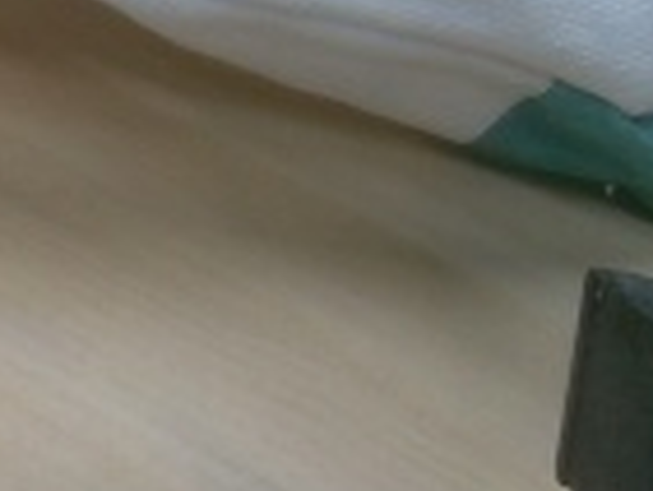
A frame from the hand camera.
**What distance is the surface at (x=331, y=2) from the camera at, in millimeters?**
135

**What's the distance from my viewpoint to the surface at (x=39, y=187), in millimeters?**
158

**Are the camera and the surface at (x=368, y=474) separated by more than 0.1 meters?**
Yes.

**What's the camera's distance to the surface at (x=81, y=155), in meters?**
0.163

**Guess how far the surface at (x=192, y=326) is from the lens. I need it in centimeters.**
15.2

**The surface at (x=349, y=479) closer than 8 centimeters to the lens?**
No.

